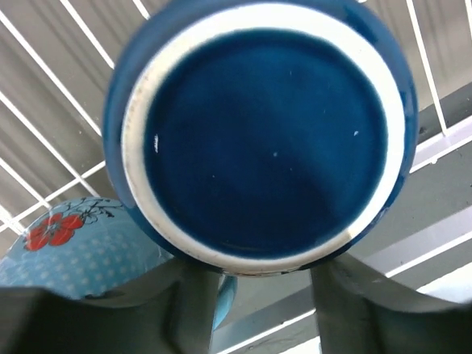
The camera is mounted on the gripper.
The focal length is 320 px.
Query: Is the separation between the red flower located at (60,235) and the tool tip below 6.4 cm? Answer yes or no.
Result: No.
